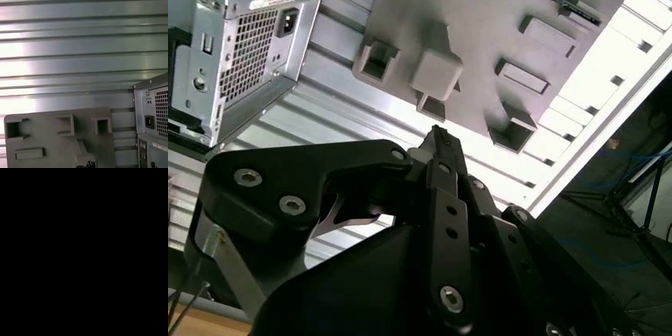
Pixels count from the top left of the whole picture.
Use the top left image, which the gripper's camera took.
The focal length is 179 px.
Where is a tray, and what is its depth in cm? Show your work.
Pixel: (51, 142)
Edges: (7, 157), (114, 148)
Size in pixels = √((114 − 7)² + (157 − 148)²) = 107 px
True size ≈ 21.8 cm
Distance = focal length × true size ÷ size in pixels = 179 × 21.8 ÷ 107 = 36.5 cm
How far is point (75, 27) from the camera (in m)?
0.376
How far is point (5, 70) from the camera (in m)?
0.371
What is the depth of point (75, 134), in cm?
36.3
